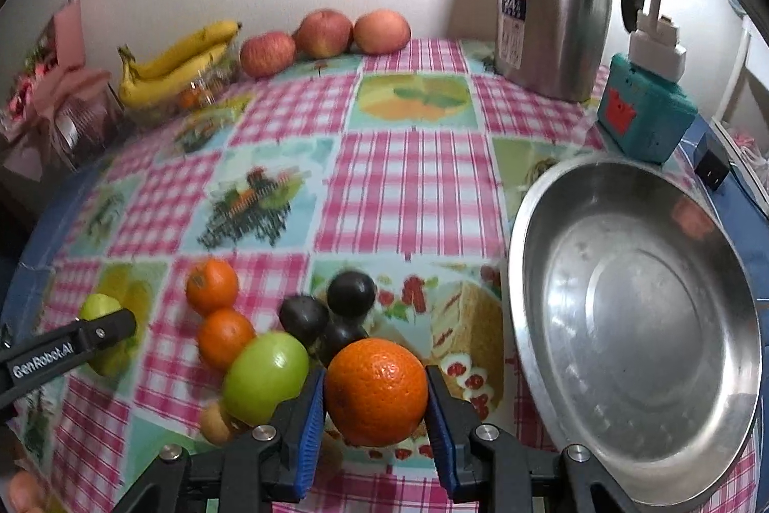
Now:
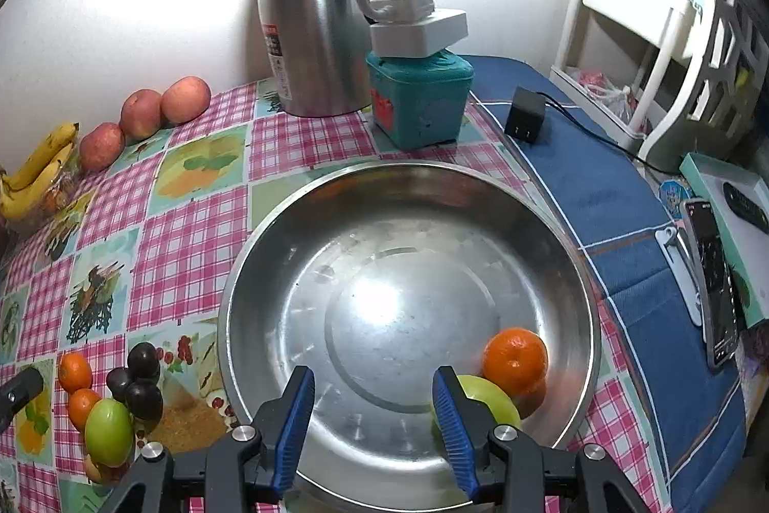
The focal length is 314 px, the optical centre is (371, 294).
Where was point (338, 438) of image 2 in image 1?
[585, 427]
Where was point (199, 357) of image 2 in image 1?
[436, 307]
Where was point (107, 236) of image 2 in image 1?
[281, 139]
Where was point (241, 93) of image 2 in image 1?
[443, 45]
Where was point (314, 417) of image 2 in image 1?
[570, 400]
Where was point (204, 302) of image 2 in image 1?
[446, 242]
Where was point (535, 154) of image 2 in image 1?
[716, 202]
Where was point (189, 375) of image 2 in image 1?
[419, 326]
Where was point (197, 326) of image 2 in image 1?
[436, 269]
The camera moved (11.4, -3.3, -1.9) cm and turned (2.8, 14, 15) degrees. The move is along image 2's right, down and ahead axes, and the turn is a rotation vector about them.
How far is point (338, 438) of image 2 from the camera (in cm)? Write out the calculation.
Same point in image 1: (585, 427)
Lens distortion: too large to triangulate
Depth ≈ 16.5 cm
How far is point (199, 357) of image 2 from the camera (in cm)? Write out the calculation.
Same point in image 1: (436, 307)
Lens distortion: too large to triangulate
Depth ≈ 18.9 cm
